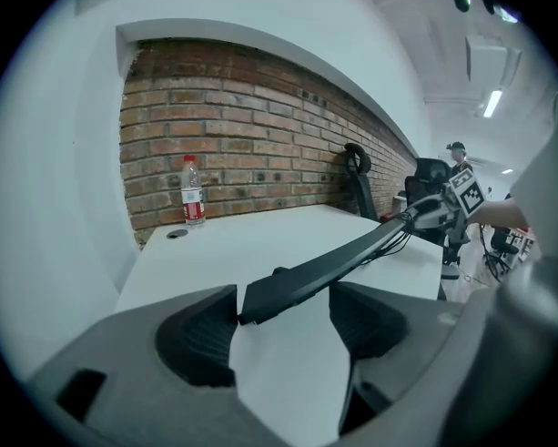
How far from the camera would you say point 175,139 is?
341 millimetres

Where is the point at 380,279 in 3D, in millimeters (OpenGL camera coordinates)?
(192, -109, -219)

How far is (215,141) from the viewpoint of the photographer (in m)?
0.409

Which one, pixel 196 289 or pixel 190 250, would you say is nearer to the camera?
pixel 196 289

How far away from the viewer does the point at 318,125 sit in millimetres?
585

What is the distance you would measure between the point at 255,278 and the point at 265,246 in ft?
0.355

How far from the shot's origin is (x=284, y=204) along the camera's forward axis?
2.091ft

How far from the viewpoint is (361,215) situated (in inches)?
22.41

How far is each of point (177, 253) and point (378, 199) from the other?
154.1 centimetres

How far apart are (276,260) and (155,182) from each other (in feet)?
1.501

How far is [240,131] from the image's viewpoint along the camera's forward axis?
437 millimetres

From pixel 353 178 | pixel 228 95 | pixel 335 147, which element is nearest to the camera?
pixel 228 95

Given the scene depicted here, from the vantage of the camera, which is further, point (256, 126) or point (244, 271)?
point (256, 126)

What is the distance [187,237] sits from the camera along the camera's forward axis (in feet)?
1.162

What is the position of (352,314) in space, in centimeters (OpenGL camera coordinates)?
(4.0, -5.0, -6.3)

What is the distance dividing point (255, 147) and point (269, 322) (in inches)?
21.28

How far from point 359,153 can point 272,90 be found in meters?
0.480

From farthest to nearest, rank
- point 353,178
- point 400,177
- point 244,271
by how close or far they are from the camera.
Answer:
point 400,177, point 353,178, point 244,271

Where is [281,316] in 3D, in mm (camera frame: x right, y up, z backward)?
(3, -124, -165)

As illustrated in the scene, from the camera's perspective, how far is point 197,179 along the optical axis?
0.364 m

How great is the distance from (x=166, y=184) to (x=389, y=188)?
186.6cm

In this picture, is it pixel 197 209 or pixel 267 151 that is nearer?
pixel 197 209

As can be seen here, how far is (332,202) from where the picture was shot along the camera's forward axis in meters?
0.812
